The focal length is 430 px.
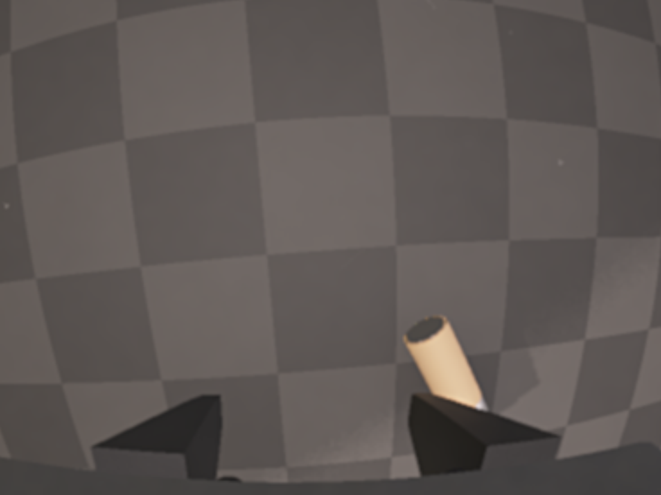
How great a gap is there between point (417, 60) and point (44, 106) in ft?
0.372

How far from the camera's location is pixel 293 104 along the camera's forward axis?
0.119 metres

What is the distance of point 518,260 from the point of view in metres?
0.135

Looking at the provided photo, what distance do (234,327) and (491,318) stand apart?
0.084 m

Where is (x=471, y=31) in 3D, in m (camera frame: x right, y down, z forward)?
(0.045, -0.068, 0.120)

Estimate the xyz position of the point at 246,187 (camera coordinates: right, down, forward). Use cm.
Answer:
(-2.3, -1.7, 12.1)

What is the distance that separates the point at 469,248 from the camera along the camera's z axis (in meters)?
0.132

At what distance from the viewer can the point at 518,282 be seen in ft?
0.447

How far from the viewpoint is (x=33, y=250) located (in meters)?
0.116

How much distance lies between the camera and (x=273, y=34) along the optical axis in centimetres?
11.5

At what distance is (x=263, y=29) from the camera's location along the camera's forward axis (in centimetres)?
11.4

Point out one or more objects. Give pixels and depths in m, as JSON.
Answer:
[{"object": "battery", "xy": [442, 361], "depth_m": 0.122}]

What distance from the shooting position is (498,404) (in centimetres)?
14.4
